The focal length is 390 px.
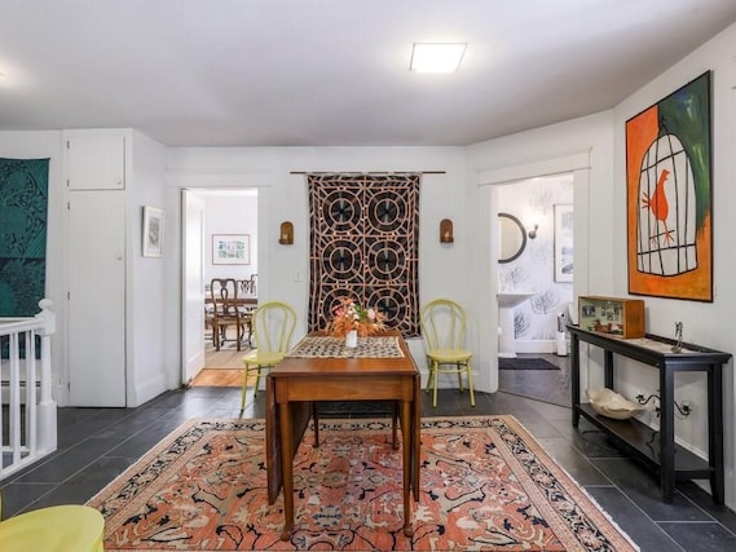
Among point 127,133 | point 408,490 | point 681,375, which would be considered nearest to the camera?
point 408,490

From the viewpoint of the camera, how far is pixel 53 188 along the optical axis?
138 inches

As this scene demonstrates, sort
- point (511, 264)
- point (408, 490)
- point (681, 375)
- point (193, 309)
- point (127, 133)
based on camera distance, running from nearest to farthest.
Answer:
point (408, 490) → point (681, 375) → point (127, 133) → point (193, 309) → point (511, 264)

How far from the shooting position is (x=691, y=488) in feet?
6.70

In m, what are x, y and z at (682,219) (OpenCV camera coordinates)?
(1.80, -0.32, 2.18)

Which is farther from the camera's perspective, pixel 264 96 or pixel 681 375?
pixel 264 96

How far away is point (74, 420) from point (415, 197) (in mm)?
3409

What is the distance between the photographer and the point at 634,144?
259 centimetres

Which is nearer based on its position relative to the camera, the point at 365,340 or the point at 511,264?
the point at 365,340

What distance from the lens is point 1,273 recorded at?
3478mm

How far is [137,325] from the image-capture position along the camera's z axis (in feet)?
11.5

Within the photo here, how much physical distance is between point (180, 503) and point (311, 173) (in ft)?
9.29

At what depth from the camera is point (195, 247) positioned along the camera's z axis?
14.1 ft

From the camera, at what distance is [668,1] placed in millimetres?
1720

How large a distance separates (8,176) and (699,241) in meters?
5.12

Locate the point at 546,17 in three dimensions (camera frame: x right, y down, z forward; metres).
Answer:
(0.85, -1.23, 1.83)

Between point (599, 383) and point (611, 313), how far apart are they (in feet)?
2.28

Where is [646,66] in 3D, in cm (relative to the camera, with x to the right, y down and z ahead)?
(165, -124, 227)

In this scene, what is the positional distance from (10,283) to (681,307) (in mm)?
5025

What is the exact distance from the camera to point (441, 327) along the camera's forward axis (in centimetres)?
385

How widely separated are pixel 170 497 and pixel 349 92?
2.60 metres

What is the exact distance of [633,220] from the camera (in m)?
2.62

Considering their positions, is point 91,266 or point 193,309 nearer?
point 91,266
